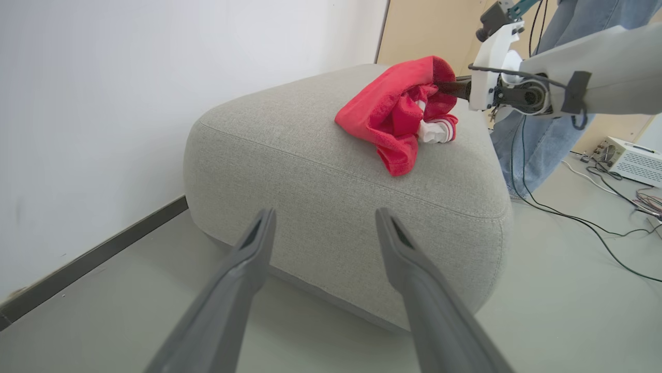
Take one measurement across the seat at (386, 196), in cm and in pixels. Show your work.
Actual size ≈ 52.0 cm
Edges: (210, 110), (505, 254)
Size in pixels = √((505 - 210)² + (254 - 110)²) = 328 px
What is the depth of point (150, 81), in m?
0.533
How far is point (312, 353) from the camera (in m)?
0.479
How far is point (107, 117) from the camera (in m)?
0.479
